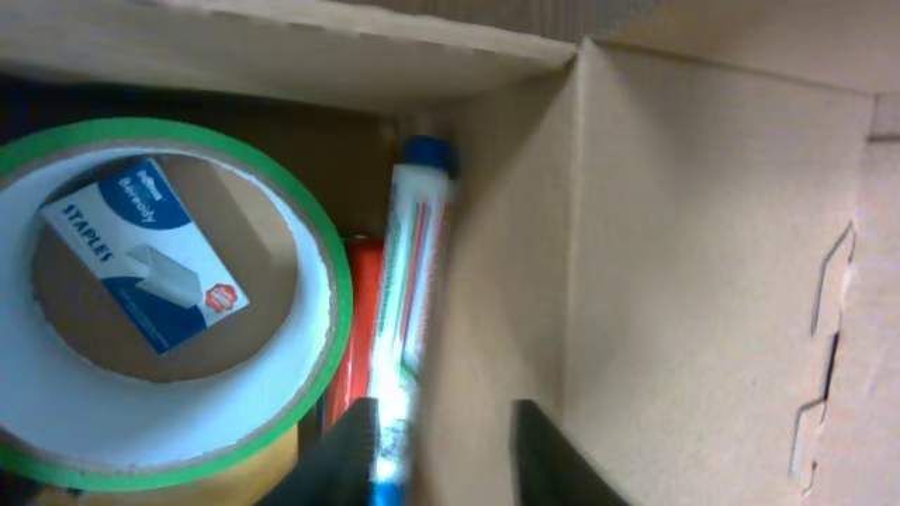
- the tape roll depth (millimeters): 115
- end effector lateral offset to the tape roll (millimeters): left: 85
- required vertical end effector shift to the tape roll, wrist frame (millimeters): down: 18
